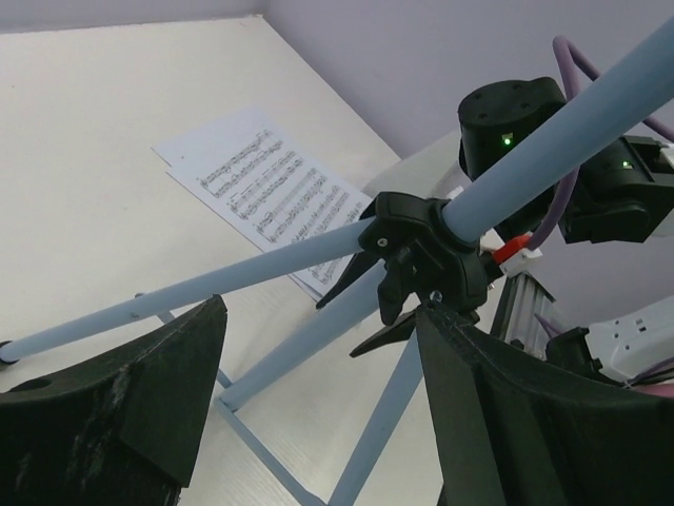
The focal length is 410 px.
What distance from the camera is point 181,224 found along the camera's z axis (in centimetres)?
45.2

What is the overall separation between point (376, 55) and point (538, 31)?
27.6 centimetres

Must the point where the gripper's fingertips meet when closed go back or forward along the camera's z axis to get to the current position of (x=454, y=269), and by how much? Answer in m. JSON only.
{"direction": "forward", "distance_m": 0.019}

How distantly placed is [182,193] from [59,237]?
0.14m

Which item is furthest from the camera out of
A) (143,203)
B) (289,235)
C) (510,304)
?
(510,304)

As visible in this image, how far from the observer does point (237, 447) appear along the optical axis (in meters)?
0.36

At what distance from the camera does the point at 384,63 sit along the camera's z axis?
769 millimetres

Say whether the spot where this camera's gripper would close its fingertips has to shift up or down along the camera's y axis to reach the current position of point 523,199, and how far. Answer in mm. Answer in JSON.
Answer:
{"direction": "up", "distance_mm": 41}

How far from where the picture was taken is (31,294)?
0.34 metres

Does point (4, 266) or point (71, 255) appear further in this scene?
point (71, 255)

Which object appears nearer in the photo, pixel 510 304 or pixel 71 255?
pixel 71 255

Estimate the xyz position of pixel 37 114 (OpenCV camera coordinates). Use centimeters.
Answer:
(-31.4, -14.9, 42.4)

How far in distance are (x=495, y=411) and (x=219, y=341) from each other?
96 mm

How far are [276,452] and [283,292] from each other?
0.17 m

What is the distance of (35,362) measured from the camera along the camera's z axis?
31.3 cm

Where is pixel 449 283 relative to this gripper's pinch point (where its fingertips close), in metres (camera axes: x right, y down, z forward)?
(0.052, -0.008, 0.021)

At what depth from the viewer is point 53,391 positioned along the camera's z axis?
6.8 cm

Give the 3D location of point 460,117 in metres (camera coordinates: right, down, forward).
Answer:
(0.086, -0.099, 0.291)

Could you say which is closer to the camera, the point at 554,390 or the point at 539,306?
the point at 554,390

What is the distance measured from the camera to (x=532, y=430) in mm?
64

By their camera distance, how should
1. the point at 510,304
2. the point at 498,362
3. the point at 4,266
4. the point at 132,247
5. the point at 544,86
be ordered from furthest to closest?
the point at 510,304 > the point at 132,247 > the point at 4,266 > the point at 544,86 > the point at 498,362

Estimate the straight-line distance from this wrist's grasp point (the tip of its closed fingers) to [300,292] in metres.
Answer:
0.35

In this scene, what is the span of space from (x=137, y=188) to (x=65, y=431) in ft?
1.42

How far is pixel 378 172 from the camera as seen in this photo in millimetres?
740

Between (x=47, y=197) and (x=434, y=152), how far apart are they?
465mm

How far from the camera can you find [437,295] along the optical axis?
0.576 ft

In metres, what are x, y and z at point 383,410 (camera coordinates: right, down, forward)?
(0.022, 0.076, 0.205)
